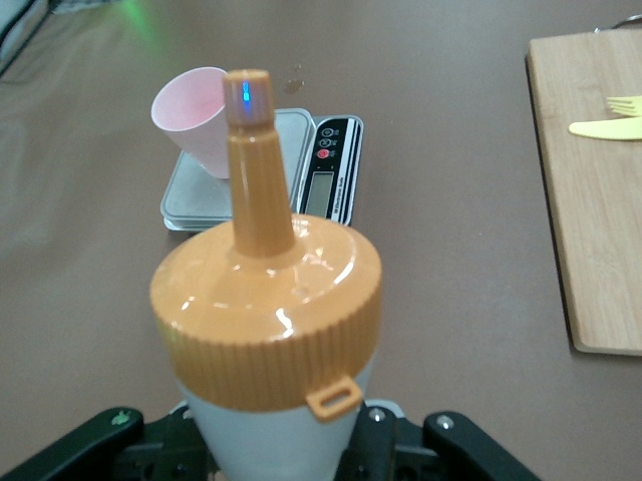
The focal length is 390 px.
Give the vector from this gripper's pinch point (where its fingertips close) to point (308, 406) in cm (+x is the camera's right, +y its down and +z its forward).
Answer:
(0.8, -2.7, -8.6)

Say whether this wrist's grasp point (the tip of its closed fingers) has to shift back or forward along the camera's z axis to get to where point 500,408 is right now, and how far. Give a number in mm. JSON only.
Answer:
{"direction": "forward", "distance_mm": 120}

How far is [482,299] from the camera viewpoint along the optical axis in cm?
32.2

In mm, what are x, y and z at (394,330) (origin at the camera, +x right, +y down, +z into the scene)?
(60, 74, 327)

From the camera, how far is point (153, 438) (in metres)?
0.11

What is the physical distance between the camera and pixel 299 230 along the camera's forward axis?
92mm

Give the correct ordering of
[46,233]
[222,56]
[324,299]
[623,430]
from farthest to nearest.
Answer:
1. [222,56]
2. [46,233]
3. [623,430]
4. [324,299]

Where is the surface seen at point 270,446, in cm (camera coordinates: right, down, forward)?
(-1.1, 4.4, 8.3)

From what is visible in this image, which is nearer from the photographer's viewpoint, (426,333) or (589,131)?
(426,333)

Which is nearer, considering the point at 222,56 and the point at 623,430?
the point at 623,430

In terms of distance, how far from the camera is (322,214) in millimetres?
372

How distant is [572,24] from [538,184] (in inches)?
8.78

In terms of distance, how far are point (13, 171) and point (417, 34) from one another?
584 mm

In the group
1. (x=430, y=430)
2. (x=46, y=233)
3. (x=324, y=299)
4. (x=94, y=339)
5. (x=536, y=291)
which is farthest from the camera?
(x=46, y=233)

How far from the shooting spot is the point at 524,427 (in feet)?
0.90

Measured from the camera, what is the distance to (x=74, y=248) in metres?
0.45

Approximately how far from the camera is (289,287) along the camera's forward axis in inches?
3.02

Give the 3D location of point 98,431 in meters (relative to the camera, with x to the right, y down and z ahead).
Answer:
(-0.060, 0.050, 0.102)

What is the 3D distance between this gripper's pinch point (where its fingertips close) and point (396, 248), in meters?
0.22

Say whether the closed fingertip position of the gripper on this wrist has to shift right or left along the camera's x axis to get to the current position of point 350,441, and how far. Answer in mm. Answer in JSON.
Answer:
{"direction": "right", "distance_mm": 18}

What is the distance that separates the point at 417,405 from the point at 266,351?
0.868ft

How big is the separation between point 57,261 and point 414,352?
41.3 centimetres

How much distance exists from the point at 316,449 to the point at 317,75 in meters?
0.48

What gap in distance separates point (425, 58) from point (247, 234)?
0.46m

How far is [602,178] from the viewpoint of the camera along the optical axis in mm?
328

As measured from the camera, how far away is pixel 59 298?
42.4 cm

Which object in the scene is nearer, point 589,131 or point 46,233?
point 589,131
